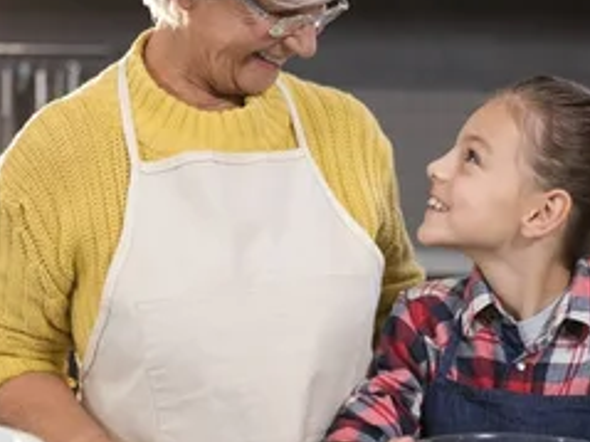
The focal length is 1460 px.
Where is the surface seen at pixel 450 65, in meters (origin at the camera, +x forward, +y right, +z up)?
(3.50, 0.37, 0.37)

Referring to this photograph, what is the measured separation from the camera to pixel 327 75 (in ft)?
11.7

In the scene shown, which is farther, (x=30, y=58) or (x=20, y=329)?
(x=30, y=58)

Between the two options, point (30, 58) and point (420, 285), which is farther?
point (30, 58)

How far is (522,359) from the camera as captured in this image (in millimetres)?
1651

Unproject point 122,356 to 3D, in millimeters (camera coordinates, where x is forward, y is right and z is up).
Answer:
(1688, -201, -158)

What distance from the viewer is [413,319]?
1.71 m

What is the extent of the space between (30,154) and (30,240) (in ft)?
0.32

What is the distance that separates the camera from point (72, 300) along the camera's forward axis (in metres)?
1.71

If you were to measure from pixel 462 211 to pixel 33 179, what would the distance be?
0.49m

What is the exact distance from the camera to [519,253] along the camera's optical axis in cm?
171

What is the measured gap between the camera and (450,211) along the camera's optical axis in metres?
1.68

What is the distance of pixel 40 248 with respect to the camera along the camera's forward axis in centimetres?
165

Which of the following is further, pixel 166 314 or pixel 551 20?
pixel 551 20

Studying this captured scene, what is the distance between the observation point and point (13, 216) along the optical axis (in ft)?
5.41

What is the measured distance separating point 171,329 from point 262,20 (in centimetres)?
36

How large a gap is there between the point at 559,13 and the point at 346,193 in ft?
6.00

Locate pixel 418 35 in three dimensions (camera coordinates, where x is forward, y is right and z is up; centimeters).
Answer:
(350, 30, 44)

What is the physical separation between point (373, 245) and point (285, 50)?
27cm

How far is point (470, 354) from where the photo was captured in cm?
167

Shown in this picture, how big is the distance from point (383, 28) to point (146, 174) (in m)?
1.92
